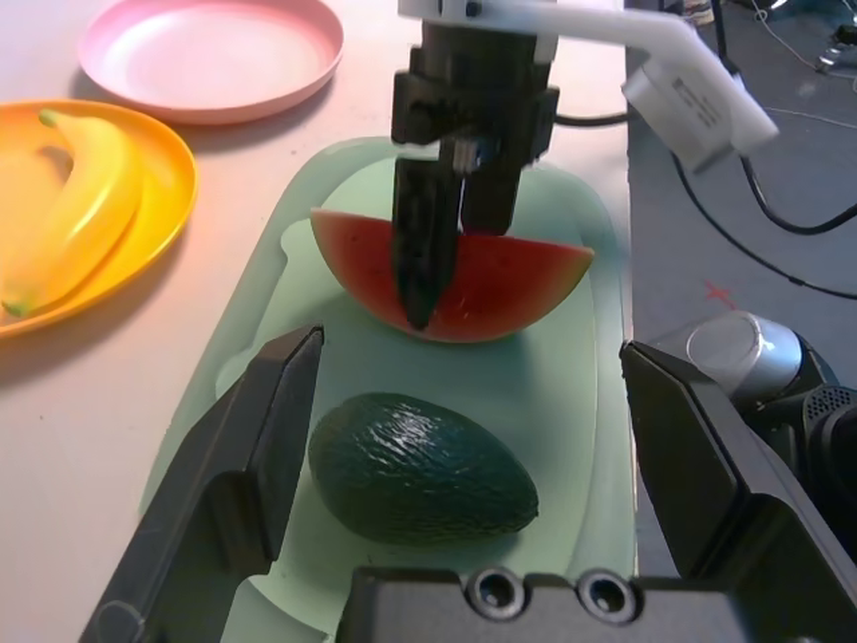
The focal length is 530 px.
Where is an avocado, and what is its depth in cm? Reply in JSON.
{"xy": [409, 472], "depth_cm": 16.2}
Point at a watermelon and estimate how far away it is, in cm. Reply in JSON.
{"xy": [510, 280], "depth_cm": 20.9}
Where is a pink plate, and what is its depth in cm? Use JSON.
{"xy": [189, 60], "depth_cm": 40.8}
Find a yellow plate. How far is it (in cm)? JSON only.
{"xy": [34, 161], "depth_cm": 32.4}
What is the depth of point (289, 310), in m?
0.269
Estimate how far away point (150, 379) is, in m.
0.243
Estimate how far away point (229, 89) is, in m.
0.388
